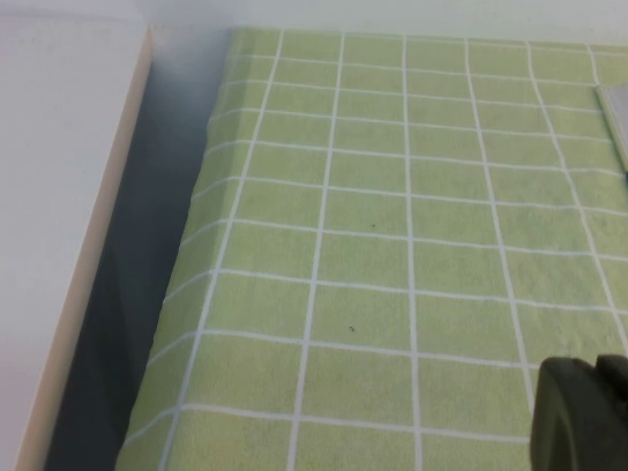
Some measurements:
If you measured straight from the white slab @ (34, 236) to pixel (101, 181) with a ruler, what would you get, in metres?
0.058 metres.

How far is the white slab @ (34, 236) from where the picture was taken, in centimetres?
38.7 centimetres.

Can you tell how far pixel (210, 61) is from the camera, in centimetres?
61.4 centimetres.

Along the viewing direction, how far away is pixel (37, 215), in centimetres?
40.1 centimetres.

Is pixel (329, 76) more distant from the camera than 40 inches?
No.

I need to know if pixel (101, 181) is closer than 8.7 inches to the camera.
No.

